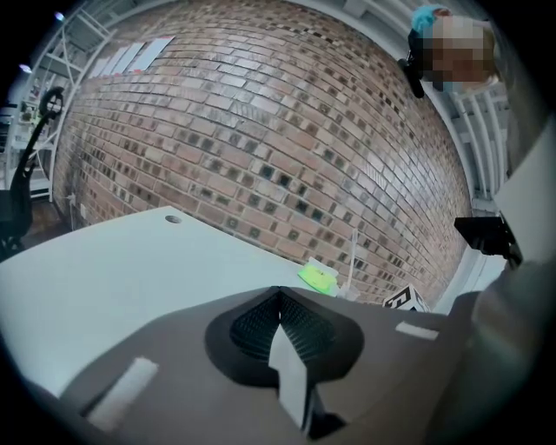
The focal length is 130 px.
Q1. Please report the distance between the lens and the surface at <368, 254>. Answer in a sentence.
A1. The depth of the surface at <368, 254> is 61.5 centimeters.

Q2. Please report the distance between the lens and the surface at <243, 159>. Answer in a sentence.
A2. The depth of the surface at <243, 159> is 45.6 centimeters.

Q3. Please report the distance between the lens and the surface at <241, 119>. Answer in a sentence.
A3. The depth of the surface at <241, 119> is 41.8 centimeters.

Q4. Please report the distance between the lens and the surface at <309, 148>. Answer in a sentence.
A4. The depth of the surface at <309, 148> is 46.8 centimeters.

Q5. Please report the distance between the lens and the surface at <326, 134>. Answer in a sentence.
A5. The depth of the surface at <326, 134> is 45.9 centimeters.

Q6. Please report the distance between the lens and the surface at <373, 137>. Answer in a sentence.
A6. The depth of the surface at <373, 137> is 47.5 centimeters.

